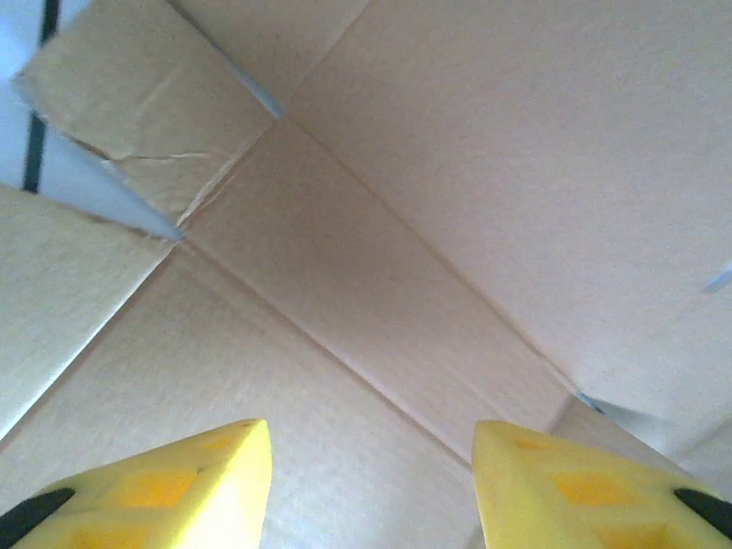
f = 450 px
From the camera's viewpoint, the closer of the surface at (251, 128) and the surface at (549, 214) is the surface at (251, 128).
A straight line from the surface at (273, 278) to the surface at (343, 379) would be 4.0 centimeters long.
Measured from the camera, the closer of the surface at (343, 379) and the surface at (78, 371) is the surface at (78, 371).
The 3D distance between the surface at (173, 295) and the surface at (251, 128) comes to 5.6 centimeters.
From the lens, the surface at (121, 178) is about 12.8 centimeters away.
